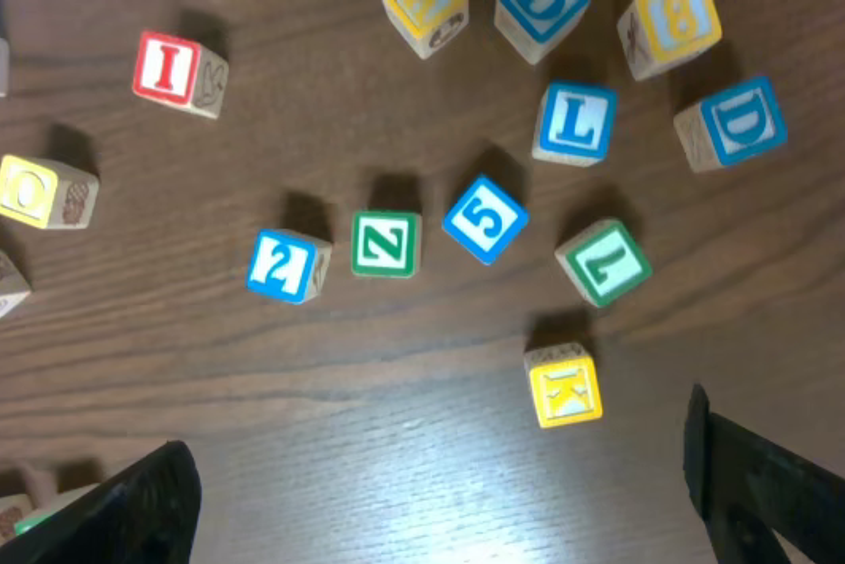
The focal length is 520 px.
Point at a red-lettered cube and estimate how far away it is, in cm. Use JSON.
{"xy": [180, 80], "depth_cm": 24.2}
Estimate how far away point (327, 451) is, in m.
0.289
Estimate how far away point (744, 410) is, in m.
0.270
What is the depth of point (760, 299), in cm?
26.3
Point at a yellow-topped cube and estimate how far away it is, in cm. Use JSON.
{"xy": [561, 364], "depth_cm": 24.3}
